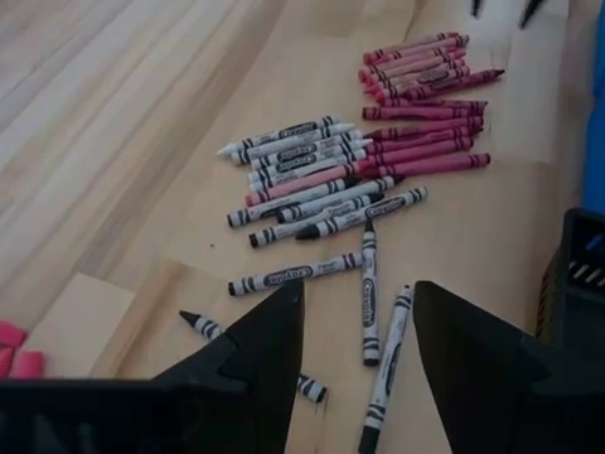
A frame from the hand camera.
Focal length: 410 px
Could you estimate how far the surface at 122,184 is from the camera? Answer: Approximately 0.279 metres
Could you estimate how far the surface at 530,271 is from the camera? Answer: Approximately 0.241 metres
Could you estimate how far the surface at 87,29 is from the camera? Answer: Approximately 0.366 metres
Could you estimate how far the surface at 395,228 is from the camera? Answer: Approximately 0.258 metres
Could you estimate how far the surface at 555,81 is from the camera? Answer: Approximately 0.325 metres
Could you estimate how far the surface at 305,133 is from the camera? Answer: Approximately 0.293 metres
